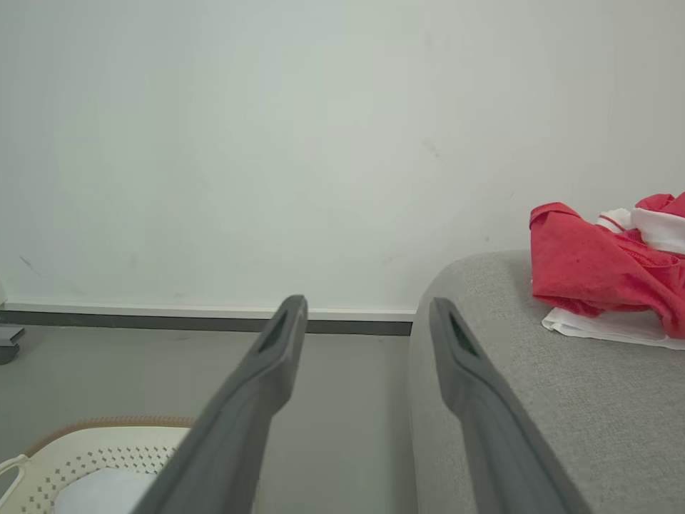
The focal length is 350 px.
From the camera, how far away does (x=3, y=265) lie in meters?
0.849

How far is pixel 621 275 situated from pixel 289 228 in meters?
0.591

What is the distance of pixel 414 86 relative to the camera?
23.45 inches

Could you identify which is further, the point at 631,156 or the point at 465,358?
the point at 631,156

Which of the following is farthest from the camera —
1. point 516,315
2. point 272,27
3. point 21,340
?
point 21,340

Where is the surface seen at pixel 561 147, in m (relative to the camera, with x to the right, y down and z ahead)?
(0.392, -0.198, 0.606)

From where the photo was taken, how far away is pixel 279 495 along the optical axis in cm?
50.9

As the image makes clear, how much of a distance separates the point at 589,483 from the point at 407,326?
62.7cm

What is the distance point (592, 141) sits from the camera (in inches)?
23.41

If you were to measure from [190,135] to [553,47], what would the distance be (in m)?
0.636

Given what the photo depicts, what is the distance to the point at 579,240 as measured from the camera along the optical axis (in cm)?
28.3

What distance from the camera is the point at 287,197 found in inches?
27.76

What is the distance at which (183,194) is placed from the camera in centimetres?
72.6

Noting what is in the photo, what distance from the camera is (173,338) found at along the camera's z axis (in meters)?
0.852

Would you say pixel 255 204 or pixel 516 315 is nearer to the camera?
pixel 516 315

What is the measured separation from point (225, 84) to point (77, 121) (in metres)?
0.298

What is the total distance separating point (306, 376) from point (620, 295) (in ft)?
1.987

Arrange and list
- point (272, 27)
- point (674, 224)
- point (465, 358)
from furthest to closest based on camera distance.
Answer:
point (272, 27)
point (674, 224)
point (465, 358)

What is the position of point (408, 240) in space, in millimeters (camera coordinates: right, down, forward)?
(135, -33, 719)

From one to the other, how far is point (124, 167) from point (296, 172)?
33.6cm

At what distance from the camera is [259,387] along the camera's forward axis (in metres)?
0.080

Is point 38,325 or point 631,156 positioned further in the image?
point 38,325

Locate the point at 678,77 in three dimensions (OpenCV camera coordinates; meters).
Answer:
(0.556, -0.302, 0.532)
